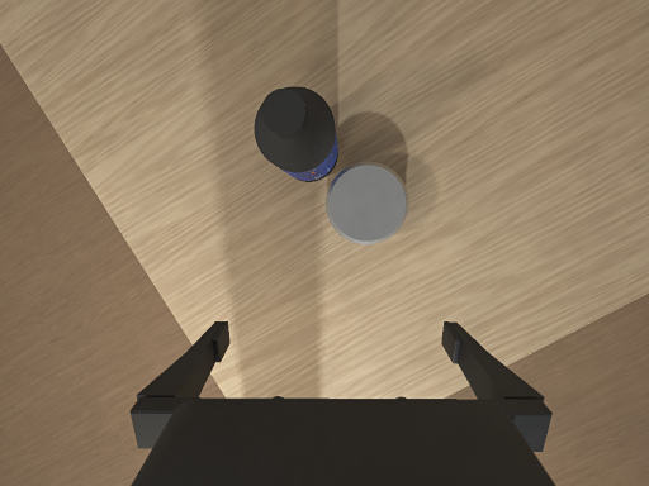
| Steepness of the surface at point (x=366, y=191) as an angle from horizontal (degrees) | 0 |
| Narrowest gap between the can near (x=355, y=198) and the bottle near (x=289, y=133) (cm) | 1.0 |
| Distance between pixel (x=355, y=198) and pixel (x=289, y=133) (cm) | 12.7 |
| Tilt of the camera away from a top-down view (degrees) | 7 |
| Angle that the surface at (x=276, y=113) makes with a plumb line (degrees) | 90 |
